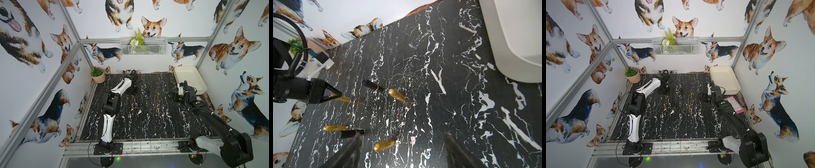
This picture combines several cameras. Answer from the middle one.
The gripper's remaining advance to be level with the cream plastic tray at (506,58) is 108 mm.
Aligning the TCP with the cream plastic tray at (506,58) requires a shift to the right.
